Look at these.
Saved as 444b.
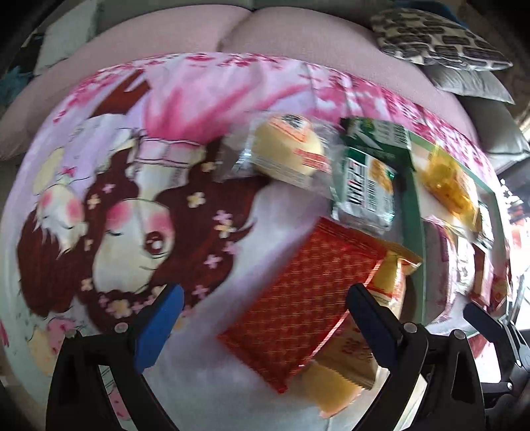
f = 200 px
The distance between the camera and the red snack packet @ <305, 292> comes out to 5 inches.
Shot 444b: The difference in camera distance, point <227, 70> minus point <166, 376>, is 4 inches.
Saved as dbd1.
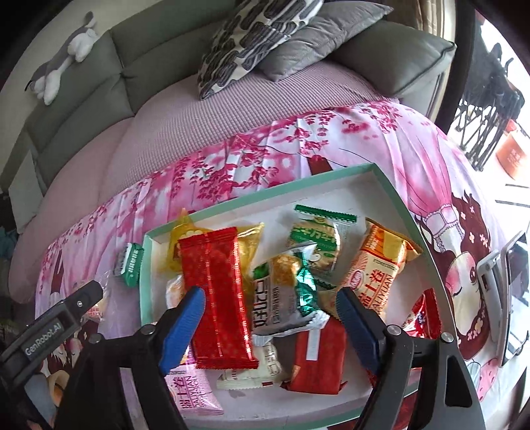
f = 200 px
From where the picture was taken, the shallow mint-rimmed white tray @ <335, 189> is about 9 inches away.
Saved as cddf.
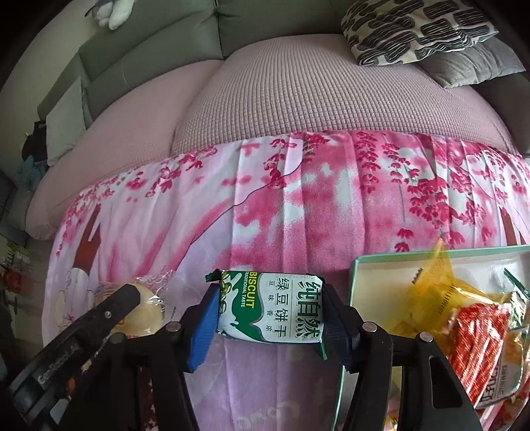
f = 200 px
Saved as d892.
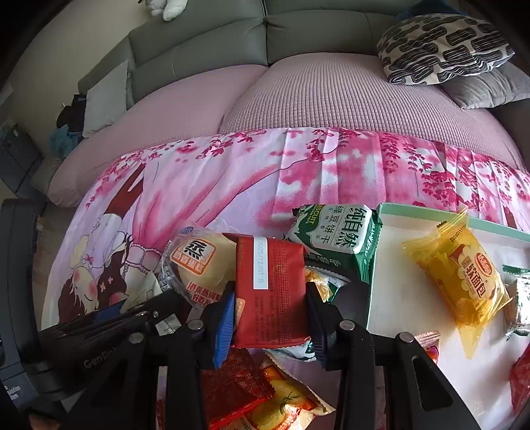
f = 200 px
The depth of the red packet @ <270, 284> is 4 inches.
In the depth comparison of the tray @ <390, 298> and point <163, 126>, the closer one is the tray @ <390, 298>.
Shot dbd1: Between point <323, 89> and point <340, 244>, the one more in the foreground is point <340, 244>.
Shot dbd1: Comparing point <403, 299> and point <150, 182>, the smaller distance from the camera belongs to point <403, 299>.
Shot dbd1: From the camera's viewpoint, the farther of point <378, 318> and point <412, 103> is point <412, 103>.
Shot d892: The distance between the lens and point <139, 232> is 9 inches.
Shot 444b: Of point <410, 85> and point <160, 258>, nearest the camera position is point <160, 258>.
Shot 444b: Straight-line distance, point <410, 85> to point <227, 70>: 15 inches.
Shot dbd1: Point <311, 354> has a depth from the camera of 5 inches.
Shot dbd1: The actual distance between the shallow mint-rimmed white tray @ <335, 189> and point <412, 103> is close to 17 inches.
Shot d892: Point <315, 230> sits 6 inches from the camera.
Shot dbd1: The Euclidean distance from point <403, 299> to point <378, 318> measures 5 inches.
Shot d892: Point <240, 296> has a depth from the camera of 4 inches.
